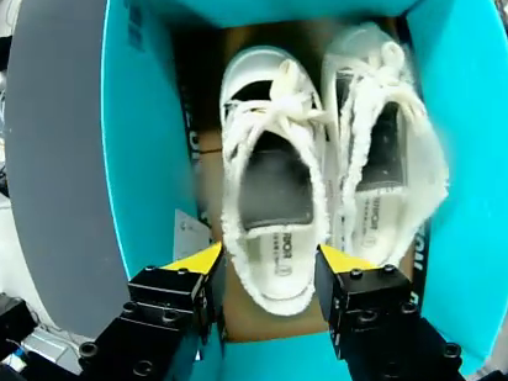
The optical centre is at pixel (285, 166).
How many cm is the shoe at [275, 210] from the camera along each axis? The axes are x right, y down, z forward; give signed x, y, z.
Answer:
(0.2, 4.3, 19.8)
